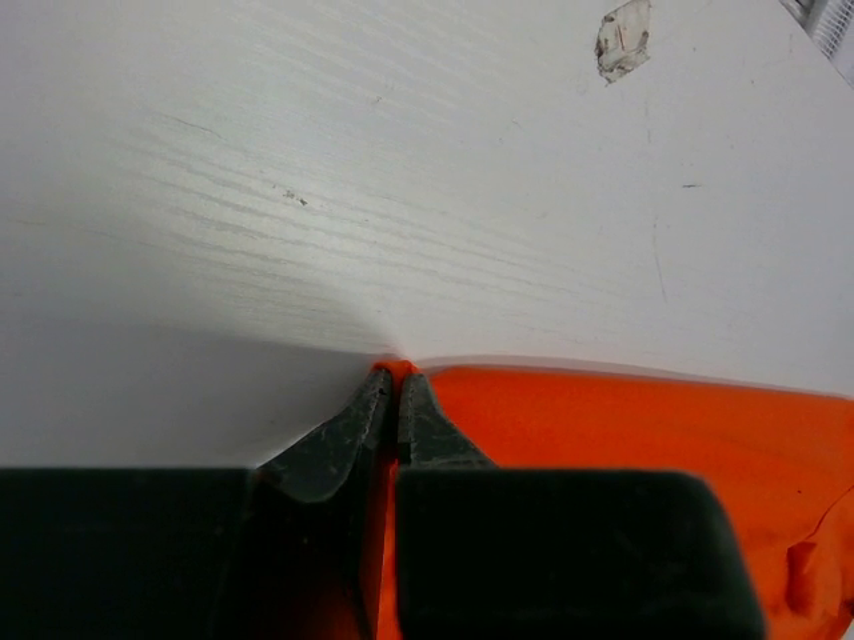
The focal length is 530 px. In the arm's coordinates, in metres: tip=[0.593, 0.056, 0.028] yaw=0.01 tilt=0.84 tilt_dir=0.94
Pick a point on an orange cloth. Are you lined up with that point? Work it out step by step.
Orange cloth: at (771, 452)
Where the gripper would land if lowered vertically: (388, 378)
Gap right in the picture: about 0.247 m
Gap up in the picture: about -0.091 m
Picture right, in the arm's axes = (cos(yaw), sin(yaw)) = (cos(0.01), sin(0.01)) = (1.000, 0.010)
Picture up, in the arm's axes = (-sin(yaw), cos(yaw)) = (-0.010, 1.000)
Move = gap right * picture right + gap up * picture up = 0.247 * (1.000, 0.010) + (-0.091) * (-0.010, 1.000) = (0.248, -0.089) m
Goal = tip + move = (0.593, 0.056) + (0.248, -0.089) = (0.841, -0.033) m
Length of the move = sqrt(0.248^2 + (-0.089)^2) = 0.263 m
Lined up (within 0.02 m)? 0.263 >= 0.02, so no
